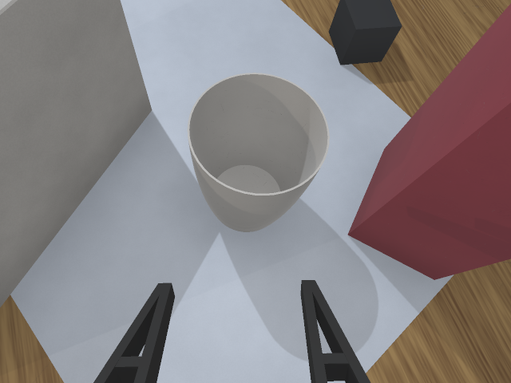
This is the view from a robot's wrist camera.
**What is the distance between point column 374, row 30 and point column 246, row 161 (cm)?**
about 16 centimetres

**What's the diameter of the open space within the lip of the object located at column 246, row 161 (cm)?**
about 7 centimetres

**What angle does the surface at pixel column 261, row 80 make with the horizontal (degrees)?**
about 89°

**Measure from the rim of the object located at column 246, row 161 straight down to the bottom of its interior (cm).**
about 9 centimetres

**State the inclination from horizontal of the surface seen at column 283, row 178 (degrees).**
about 80°

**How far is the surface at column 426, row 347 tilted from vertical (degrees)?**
about 90°

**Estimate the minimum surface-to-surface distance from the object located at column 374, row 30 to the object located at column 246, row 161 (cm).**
about 13 centimetres

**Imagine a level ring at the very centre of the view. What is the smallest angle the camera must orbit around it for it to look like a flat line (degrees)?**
about 67°

